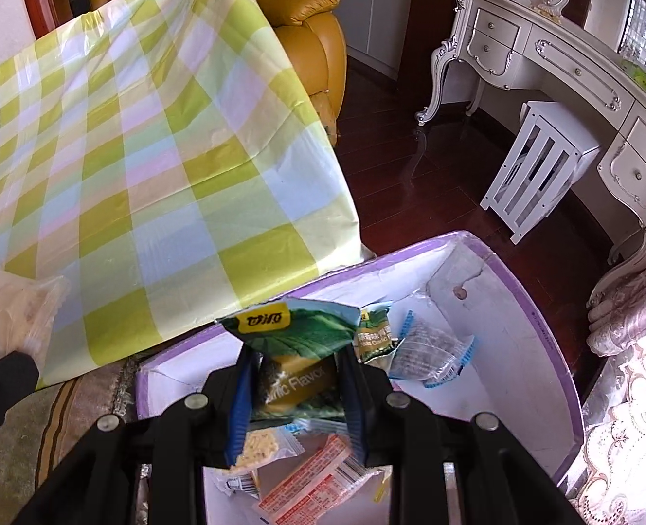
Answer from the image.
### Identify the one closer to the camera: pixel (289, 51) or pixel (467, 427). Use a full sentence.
In this photo, of pixel (289, 51) and pixel (467, 427), the one closer to the camera is pixel (467, 427).

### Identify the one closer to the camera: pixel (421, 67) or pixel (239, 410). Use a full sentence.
In this photo, of pixel (421, 67) and pixel (239, 410), the one closer to the camera is pixel (239, 410).

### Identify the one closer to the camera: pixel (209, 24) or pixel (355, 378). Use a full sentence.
In this photo, of pixel (209, 24) and pixel (355, 378), the one closer to the camera is pixel (355, 378).

